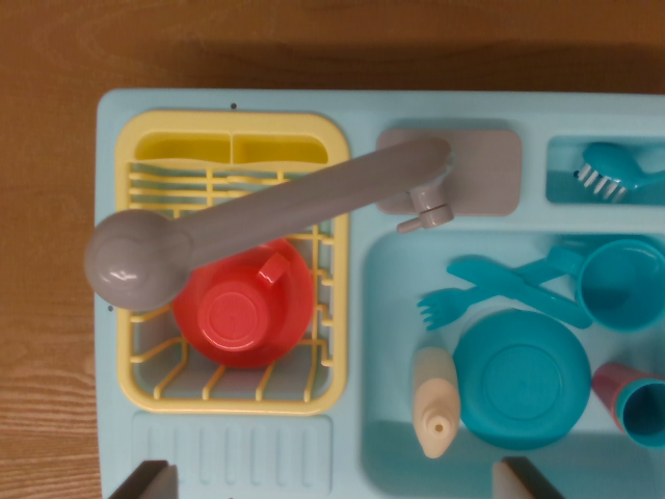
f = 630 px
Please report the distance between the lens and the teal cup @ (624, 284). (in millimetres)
Around 441 mm
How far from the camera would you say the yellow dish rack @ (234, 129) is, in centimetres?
Around 38.6 cm
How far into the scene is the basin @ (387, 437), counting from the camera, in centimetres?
Around 45.2 cm
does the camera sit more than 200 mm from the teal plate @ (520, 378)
Yes
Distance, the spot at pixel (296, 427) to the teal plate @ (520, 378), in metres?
Around 0.160 m
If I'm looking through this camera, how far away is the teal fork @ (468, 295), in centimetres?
Around 44.9 cm
